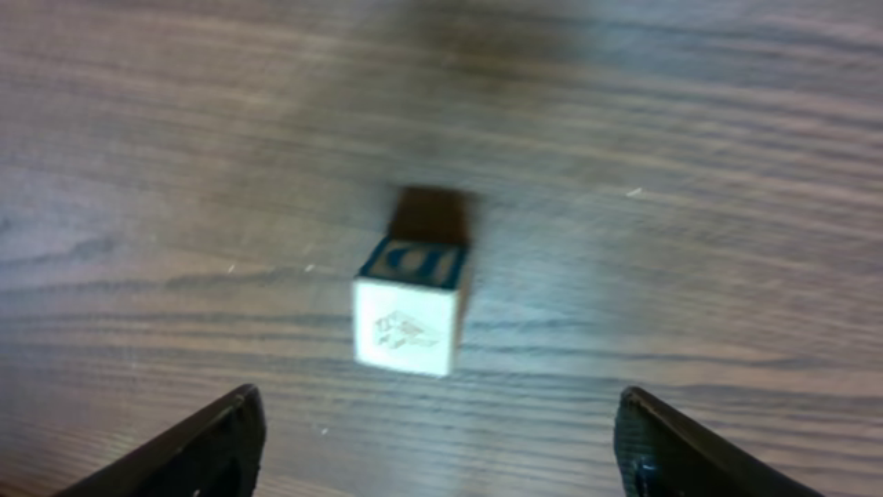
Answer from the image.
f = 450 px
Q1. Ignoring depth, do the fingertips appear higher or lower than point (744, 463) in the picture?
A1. higher

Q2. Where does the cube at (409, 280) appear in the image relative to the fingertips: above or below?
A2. above

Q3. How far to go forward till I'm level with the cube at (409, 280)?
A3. 40 mm

